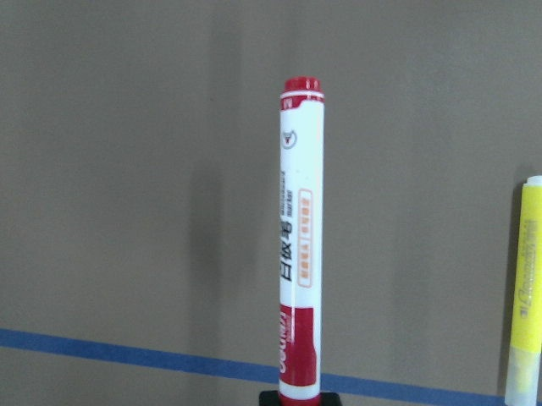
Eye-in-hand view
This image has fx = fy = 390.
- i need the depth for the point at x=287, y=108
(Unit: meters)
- 0.122 m
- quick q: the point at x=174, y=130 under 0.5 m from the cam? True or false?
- true
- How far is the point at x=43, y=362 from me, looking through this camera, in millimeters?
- 215 mm
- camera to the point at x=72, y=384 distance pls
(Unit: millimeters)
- 216 mm
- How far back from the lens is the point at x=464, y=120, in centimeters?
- 21.9 cm
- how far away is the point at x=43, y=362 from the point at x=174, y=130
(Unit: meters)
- 0.147 m
